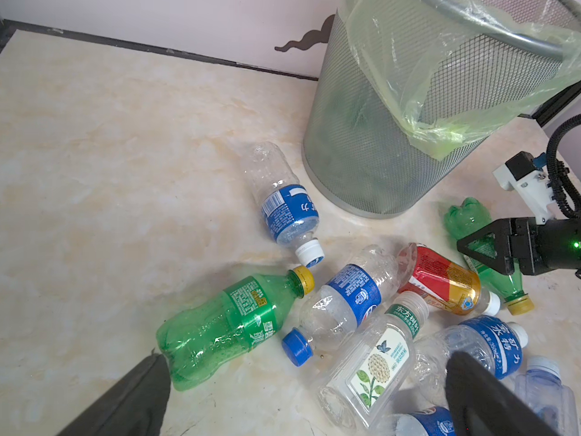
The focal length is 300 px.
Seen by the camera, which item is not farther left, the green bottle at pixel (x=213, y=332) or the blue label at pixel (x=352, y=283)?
the blue label
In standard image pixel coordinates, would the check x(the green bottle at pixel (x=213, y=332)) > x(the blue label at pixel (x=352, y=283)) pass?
no
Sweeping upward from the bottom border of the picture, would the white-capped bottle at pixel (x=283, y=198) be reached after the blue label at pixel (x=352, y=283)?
yes
